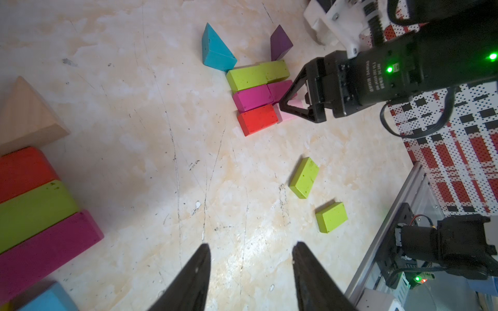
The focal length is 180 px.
fingertip plane to the red wooden block seen at column 256, row 119: 19 cm
